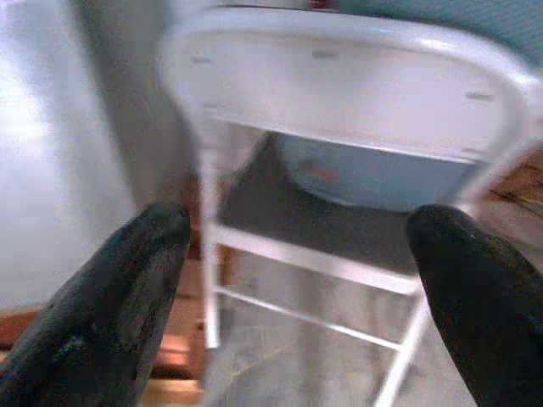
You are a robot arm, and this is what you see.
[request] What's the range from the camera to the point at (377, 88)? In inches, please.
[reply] 13.1 inches
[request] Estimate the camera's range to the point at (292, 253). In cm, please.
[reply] 54.3 centimeters
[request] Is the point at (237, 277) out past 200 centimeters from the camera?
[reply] no
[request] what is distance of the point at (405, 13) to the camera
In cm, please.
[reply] 29.3 centimeters
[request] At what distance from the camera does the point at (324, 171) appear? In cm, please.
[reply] 51.7 centimeters
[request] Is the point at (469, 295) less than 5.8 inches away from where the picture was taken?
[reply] yes
